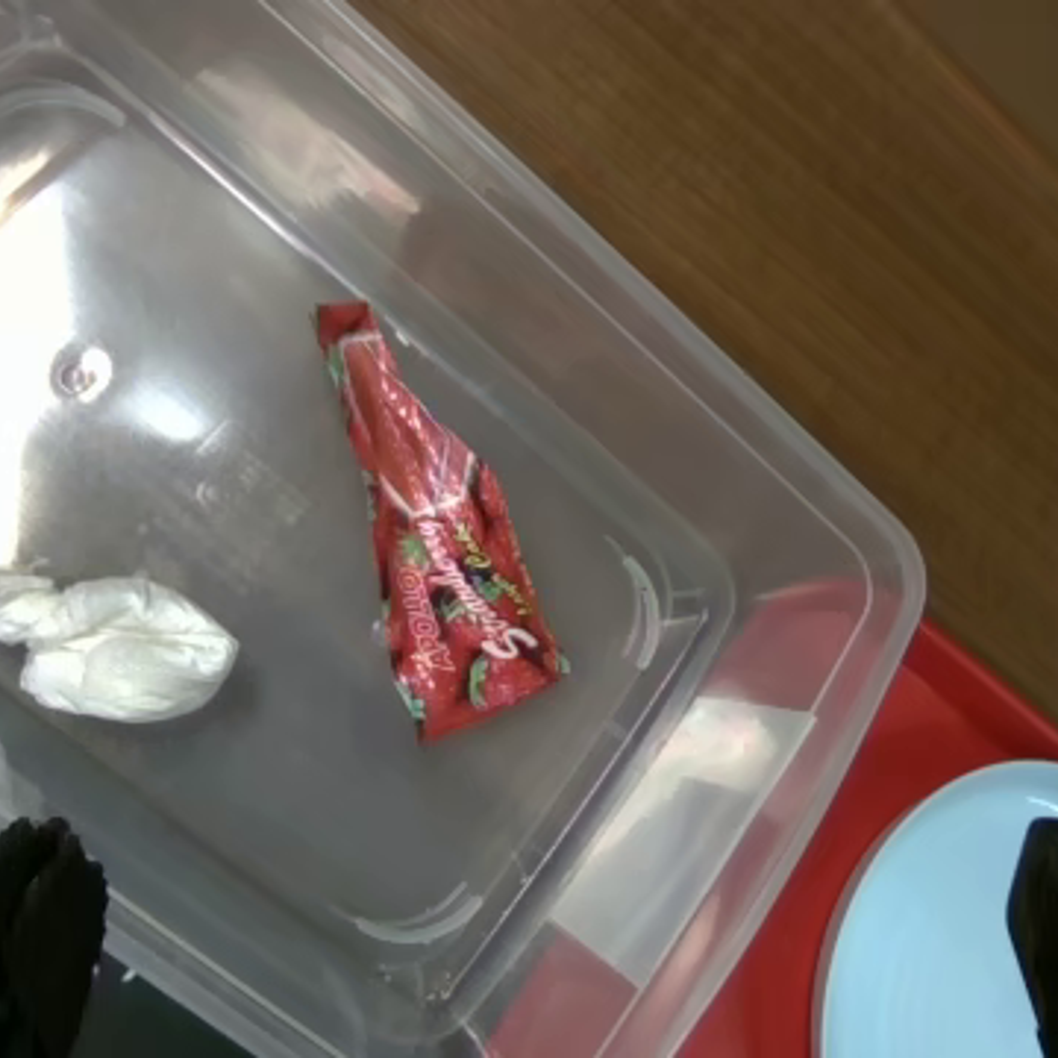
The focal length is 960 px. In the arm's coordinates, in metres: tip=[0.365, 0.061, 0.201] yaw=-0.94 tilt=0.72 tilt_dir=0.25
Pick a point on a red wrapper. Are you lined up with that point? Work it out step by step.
Red wrapper: at (474, 648)
Going straight down, the gripper lands at: (338, 775)
Error right in the picture ~ 0.038 m
Error up in the picture ~ 0.038 m
Picture right, in the arm's axes = (cos(yaw), sin(yaw)) = (cos(-0.94), sin(-0.94)) = (0.590, -0.808)
Picture up, in the arm's axes = (-sin(yaw), cos(yaw)) = (0.808, 0.590)
Move = error right * picture right + error up * picture up = 0.038 * (0.590, -0.808) + 0.038 * (0.808, 0.590) = (0.053, -0.008) m
Target = tip + move = (0.365, 0.061) + (0.053, -0.008) = (0.418, 0.053) m
Distance to move = sqrt(0.053**2 + (-0.008)**2) = 0.054 m
Lined up (within 0.02 m)? 0.054 >= 0.02, so no
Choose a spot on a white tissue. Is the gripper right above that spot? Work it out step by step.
White tissue: at (127, 650)
Going straight down, the gripper lands at: (338, 775)
Error right in the picture ~ -0.059 m
Error up in the picture ~ 0.033 m
Picture right, in the arm's axes = (cos(yaw), sin(yaw)) = (cos(-0.94), sin(-0.94)) = (0.590, -0.808)
Picture up, in the arm's axes = (-sin(yaw), cos(yaw)) = (0.808, 0.590)
Move = error right * picture right + error up * picture up = -0.059 * (0.590, -0.808) + 0.033 * (0.808, 0.590) = (-0.008, 0.067) m
Target = tip + move = (0.365, 0.061) + (-0.008, 0.067) = (0.357, 0.128) m
Distance to move = sqrt((-0.008)**2 + 0.067**2) = 0.067 m
Lined up (within 0.02 m)? 0.067 >= 0.02, so no
